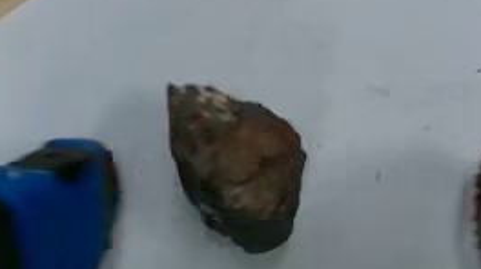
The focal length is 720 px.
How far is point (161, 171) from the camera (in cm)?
11.8
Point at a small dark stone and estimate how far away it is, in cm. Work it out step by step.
Position in the image: (239, 157)
Edges: (179, 169), (303, 169)
Span in the image = 303 - 179 = 124 px
True span: about 1.8 cm
Depth = focal length * true span / span in the image = 720 * 1.8 / 124 = 10.5 cm
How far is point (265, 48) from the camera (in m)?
0.116
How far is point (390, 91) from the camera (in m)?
0.119
